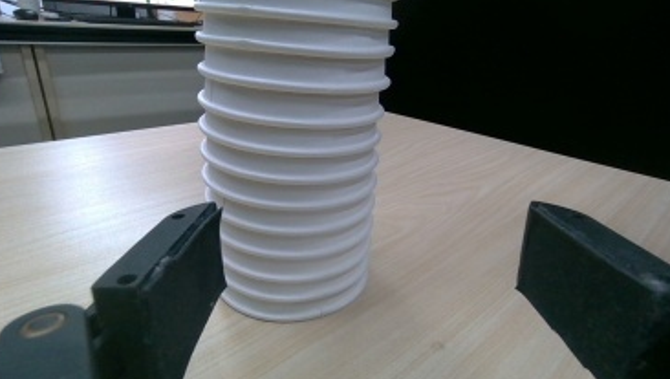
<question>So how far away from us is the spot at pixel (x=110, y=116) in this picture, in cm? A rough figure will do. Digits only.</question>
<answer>143</answer>
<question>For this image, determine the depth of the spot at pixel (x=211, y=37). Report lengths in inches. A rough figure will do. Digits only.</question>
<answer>6</answer>
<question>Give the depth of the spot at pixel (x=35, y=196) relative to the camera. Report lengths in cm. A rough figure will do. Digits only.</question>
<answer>30</answer>
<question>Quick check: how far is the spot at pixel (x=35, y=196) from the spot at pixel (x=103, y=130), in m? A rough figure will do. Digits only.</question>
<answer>1.30</answer>
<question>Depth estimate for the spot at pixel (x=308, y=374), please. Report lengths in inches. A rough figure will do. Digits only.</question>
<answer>6</answer>
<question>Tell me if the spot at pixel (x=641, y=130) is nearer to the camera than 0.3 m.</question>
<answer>no</answer>
